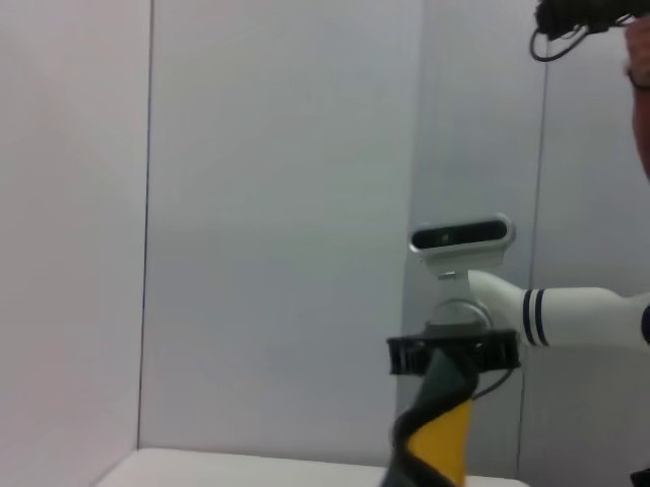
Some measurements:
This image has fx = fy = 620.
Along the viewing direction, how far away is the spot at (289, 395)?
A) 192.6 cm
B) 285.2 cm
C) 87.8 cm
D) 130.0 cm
C
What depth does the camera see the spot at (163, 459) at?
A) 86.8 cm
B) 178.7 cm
A
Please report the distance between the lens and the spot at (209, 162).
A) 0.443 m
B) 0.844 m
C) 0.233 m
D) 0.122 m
B
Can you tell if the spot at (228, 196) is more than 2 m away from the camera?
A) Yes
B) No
B
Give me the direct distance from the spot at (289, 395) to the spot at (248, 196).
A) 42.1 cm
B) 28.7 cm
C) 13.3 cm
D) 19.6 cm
B
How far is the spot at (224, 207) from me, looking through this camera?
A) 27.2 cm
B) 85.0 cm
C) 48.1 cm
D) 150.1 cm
B
